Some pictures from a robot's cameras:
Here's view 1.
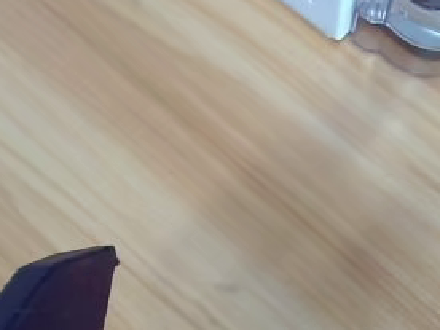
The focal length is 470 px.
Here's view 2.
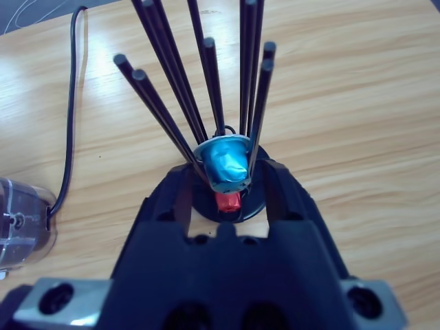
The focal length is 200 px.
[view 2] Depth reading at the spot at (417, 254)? The camera sees the spot at (417, 254) at a depth of 21.9 centimeters.
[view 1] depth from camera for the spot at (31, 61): The spot at (31, 61) lies at roughly 32.8 centimeters from the camera.
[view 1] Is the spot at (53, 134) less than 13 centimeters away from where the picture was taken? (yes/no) no
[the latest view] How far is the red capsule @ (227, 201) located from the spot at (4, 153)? The distance of the red capsule @ (227, 201) from the spot at (4, 153) is about 33.0 centimeters.
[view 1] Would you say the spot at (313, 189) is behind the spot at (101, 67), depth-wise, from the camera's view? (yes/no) no
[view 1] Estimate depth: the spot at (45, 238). As far as I can tell, the spot at (45, 238) is 28.6 centimeters from the camera.
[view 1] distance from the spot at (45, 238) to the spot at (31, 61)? Measured point to point, the spot at (45, 238) and the spot at (31, 61) are 11.1 centimeters apart.
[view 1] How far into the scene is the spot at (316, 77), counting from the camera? The spot at (316, 77) has a depth from the camera of 29.3 centimeters.
